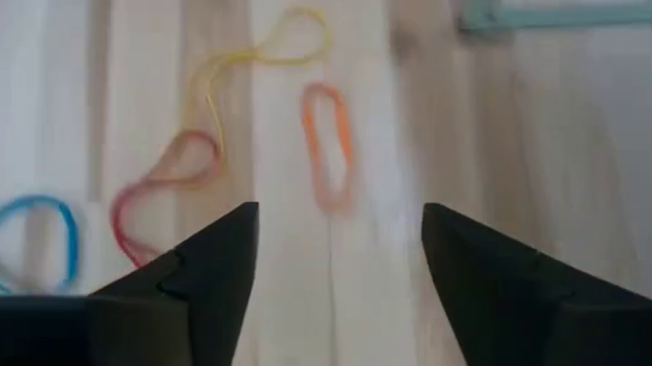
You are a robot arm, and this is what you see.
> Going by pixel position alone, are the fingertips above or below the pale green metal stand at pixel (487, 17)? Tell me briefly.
The fingertips appear below the pale green metal stand at pixel (487, 17) in the photo.
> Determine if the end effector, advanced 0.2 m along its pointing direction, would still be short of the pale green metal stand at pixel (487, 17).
Nope
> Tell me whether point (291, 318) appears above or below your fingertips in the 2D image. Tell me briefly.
Point (291, 318) appears below the fingertips in the 2D image.
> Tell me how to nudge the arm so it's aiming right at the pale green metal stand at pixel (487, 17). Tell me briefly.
0.107 m right and 0.048 m up, then it's aligned.
